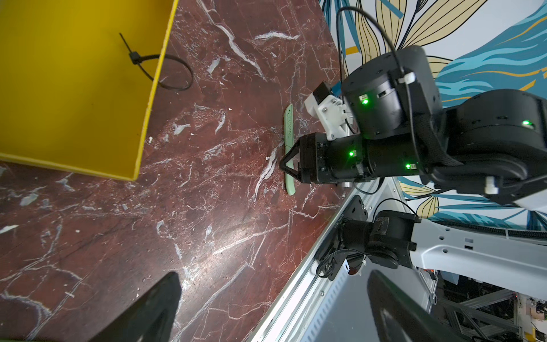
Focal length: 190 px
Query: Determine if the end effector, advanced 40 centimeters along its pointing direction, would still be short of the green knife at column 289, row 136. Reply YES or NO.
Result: NO.
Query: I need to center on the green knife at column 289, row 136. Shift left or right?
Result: Right.
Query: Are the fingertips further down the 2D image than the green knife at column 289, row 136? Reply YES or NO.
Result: YES.
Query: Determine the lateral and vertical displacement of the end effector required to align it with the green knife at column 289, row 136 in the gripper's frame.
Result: 3.3 centimeters to the right / 2.7 centimeters down.
